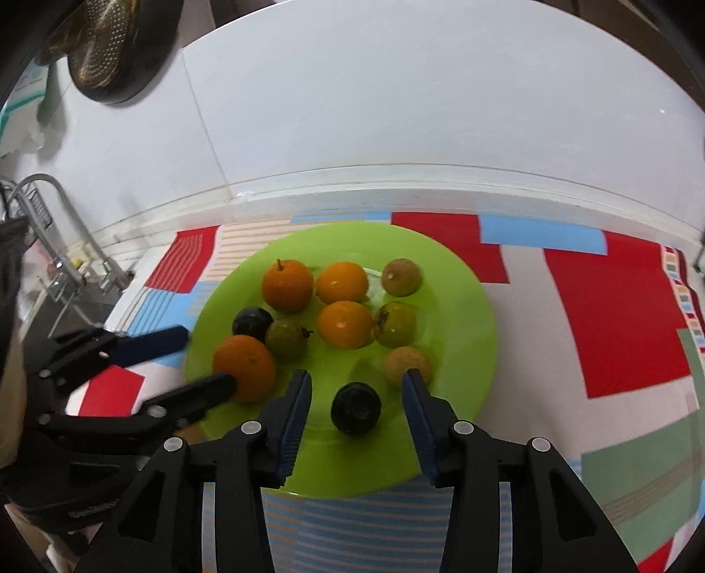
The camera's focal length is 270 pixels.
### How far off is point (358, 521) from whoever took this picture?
about 4.3 in

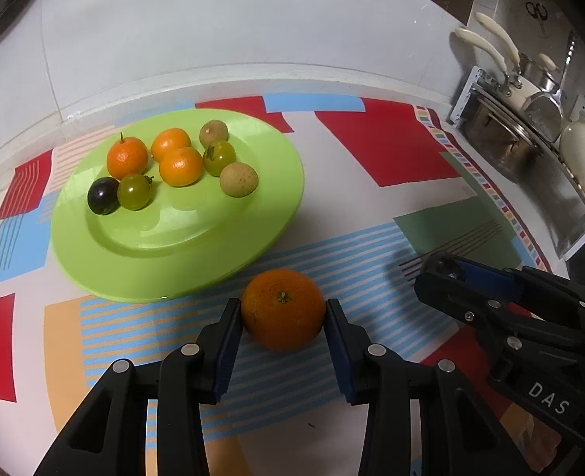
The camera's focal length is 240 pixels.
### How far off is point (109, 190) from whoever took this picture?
about 5.4 in

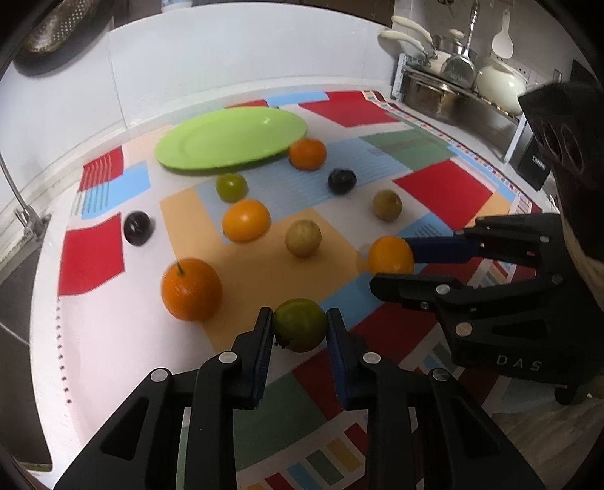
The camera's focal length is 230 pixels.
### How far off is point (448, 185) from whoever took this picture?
about 10.2 in

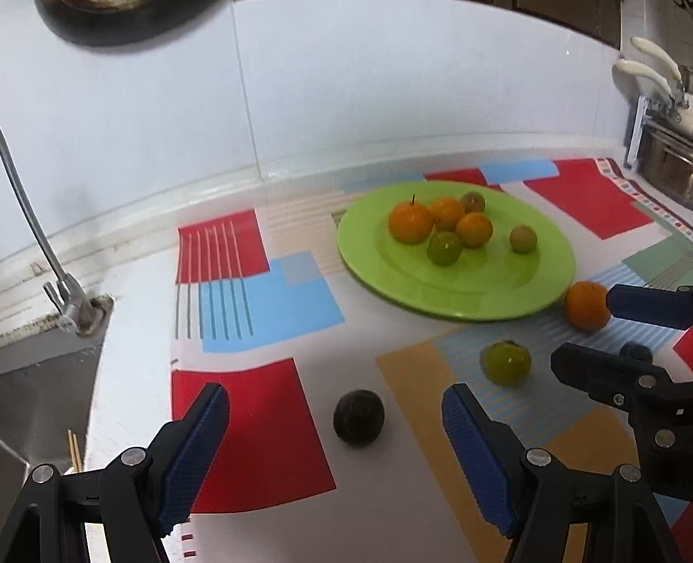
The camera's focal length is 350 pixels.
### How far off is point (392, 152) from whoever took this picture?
about 15.5 in

